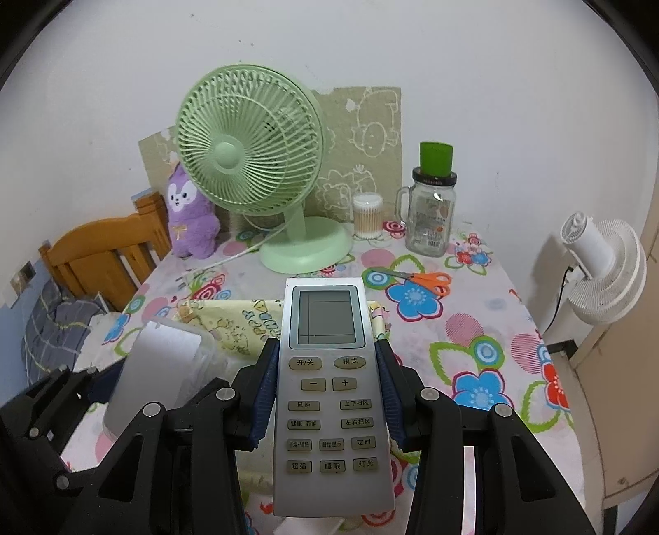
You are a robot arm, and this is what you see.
Quick one: depth of the silver remote control at x=330, y=395? Tell me briefly.
9.4 centimeters from the camera.
what's the gap in depth from the plastic box at x=161, y=366 to the yellow bin at x=235, y=325
Tell me briefly.
About 13.0 centimeters further away.
what's the real distance the plastic box at x=161, y=366 to point x=308, y=190
Tell me briefly.
Looks like 26.1 centimeters.
Relative to the camera, is point x=502, y=299 farther off than point x=431, y=123? (yes/no)
No.
Depth to point x=405, y=236, please. Tell me briefly.
Around 46.3 centimeters.
how much deeper in the frame is point x=129, y=211 than point x=139, y=343
Tell me briefly.
My estimate is 41.5 centimeters.
how far away is point x=482, y=298 from the camera in this shot
Tell me briefly.
About 31.8 centimeters.
How far are the yellow bin at x=235, y=325 and the silver remote control at x=330, y=395 from each other? Tell me briefly.
Close to 16.9 centimeters.
